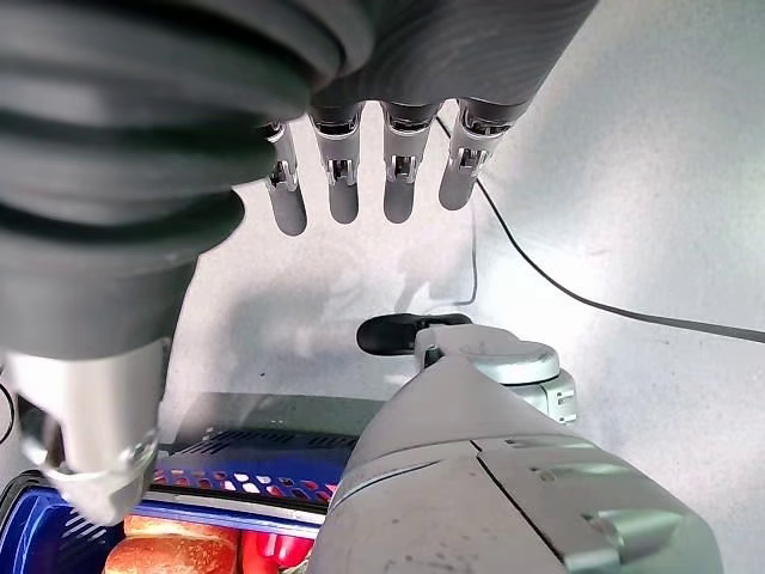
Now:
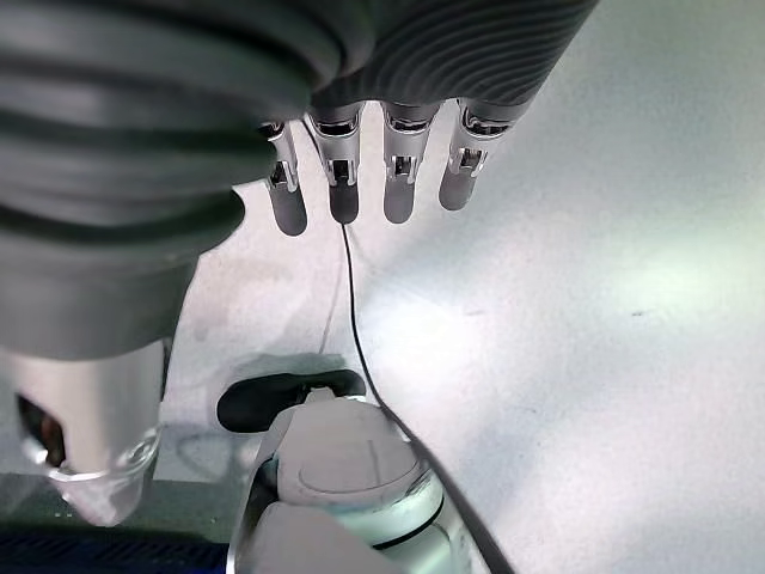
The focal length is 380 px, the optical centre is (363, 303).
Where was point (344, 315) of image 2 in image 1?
[470, 266]
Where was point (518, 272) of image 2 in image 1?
[644, 208]
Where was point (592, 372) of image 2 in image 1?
[733, 302]
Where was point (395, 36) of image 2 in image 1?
on the gripper
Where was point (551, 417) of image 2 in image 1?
[686, 348]
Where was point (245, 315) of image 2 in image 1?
[387, 273]
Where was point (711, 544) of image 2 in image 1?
out of view
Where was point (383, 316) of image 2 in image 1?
[505, 264]
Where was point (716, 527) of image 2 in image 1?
out of view
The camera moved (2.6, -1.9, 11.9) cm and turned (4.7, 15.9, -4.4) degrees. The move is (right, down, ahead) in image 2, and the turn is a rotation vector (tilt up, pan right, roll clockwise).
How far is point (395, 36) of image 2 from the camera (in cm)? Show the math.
In image 1: it moves with the camera, so can't triangulate
Depth by eye ≈ 6.3 cm
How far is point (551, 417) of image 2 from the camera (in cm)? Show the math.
In image 1: (686, 348)
Lens distortion: small
Corrected for the turn = (686, 348) rotated by (-4.7, -15.9, 4.4) degrees = (534, 388)
Disparity in y = 388 - 417 = -29 px
Pixels from centre = 388 - 303 = 85 px
Depth = (focal length * move down - pixels from centre * move ahead) / disparity = (380 * (-1.9) - 85 * 11.9) / (-29) = (-722 - 1011.5) / (-29) = -1733.5 / (-29) = 59.8 cm
